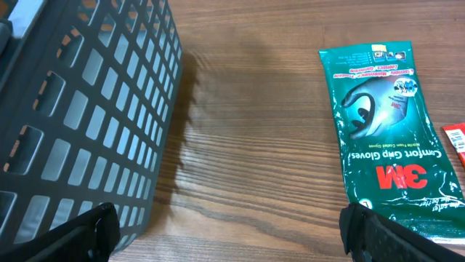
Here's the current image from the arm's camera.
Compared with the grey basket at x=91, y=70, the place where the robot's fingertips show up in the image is lower.
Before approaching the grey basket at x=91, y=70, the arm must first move 10.8 centimetres to the left and 3.6 centimetres up.
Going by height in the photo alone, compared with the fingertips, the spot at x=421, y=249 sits lower.
